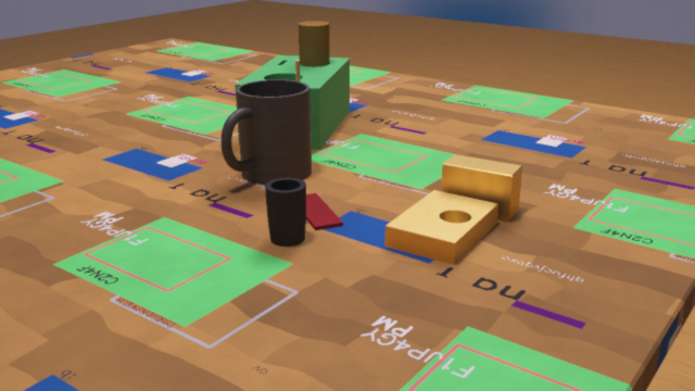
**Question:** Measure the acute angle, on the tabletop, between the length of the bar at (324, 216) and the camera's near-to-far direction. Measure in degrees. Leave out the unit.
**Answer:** 21

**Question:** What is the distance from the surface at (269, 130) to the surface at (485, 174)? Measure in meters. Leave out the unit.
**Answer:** 0.204

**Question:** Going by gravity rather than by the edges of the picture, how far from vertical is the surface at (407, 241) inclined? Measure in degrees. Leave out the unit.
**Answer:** 0

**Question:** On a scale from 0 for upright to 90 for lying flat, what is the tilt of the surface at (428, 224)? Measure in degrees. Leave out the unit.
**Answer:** 90

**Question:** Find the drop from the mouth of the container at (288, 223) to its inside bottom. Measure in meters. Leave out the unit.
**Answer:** 0.045

